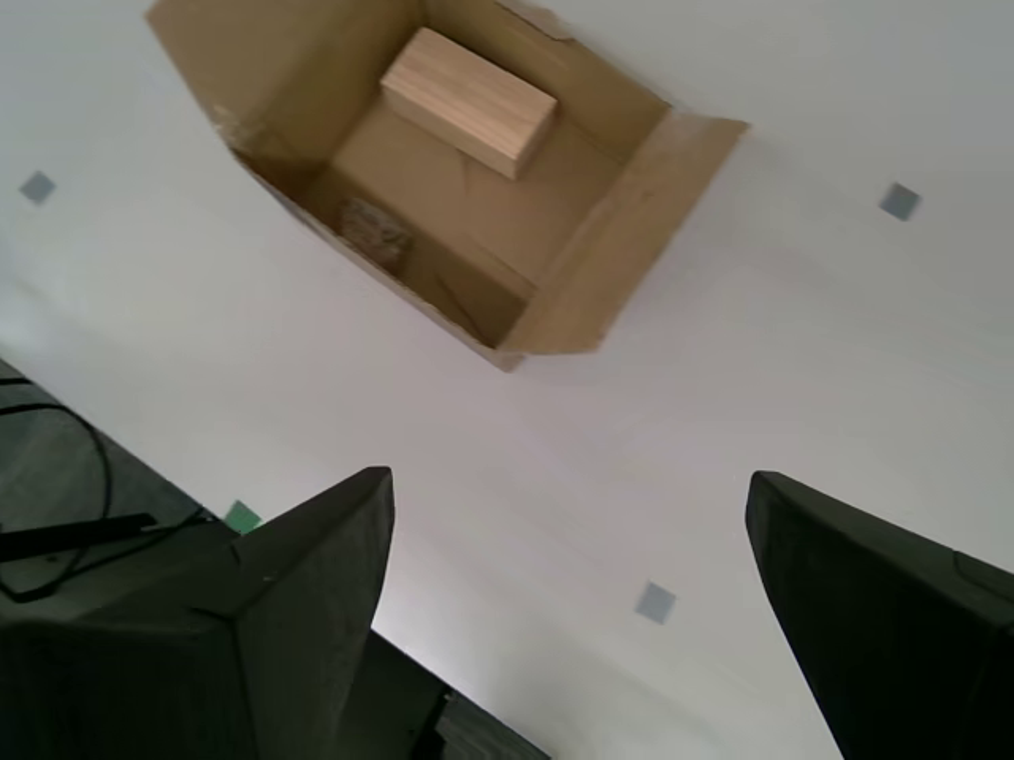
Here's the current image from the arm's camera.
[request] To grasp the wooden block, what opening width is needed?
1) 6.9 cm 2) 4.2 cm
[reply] 1)
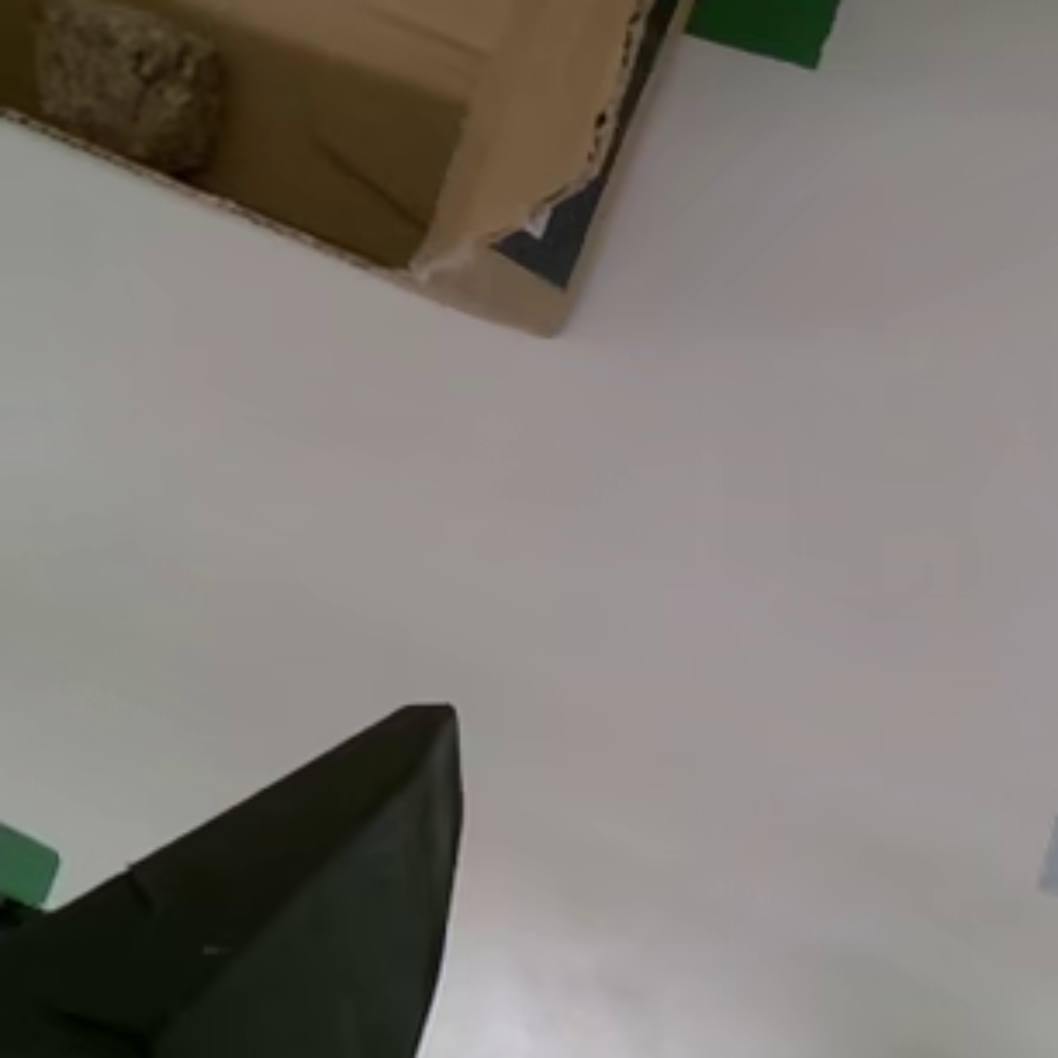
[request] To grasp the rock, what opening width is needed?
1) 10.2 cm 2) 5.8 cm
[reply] 2)
